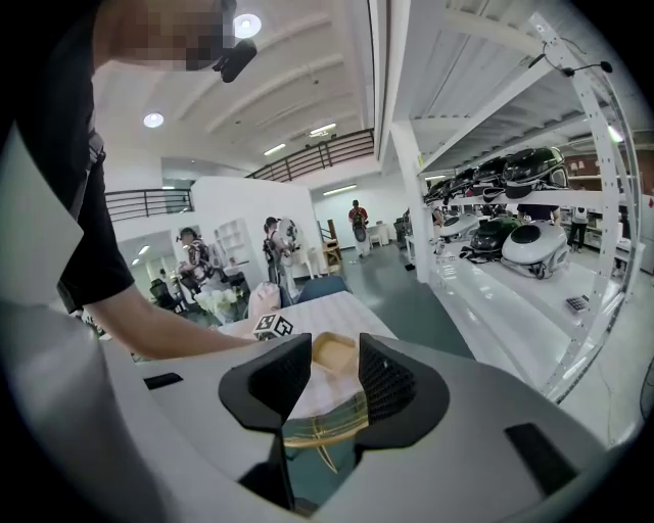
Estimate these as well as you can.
Question: Along the viewing direction, how far away is the container at (x=334, y=353)?
1) 0.48 m
2) 0.25 m
Answer: 1)

Question: Could you estimate how far the point at (x=334, y=120) is from the camera?
1) 5.37 m
2) 9.11 m
Answer: 1)

Question: Distance of the point at (x=281, y=259) from the lens?
1) 2.65 m
2) 1.55 m
Answer: 1)

